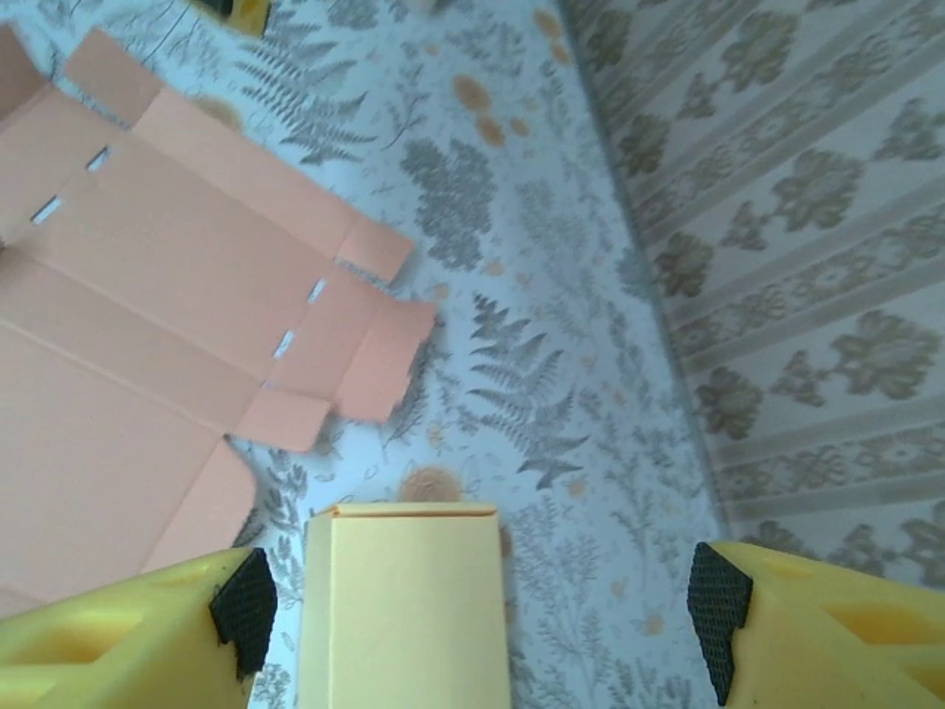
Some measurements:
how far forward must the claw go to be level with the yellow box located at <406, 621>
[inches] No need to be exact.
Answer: About 6 inches.
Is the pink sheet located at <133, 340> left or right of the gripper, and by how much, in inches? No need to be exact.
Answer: Left: 7 inches.
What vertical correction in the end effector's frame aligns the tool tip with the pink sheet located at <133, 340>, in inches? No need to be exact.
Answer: Down: 2 inches.
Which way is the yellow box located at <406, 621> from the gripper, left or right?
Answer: Left.
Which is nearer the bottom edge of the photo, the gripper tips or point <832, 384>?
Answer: The gripper tips.
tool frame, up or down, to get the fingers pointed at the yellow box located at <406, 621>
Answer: Down.
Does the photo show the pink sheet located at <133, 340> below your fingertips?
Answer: No.
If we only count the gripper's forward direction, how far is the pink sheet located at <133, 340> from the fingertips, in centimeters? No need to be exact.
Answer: About 22 centimeters.
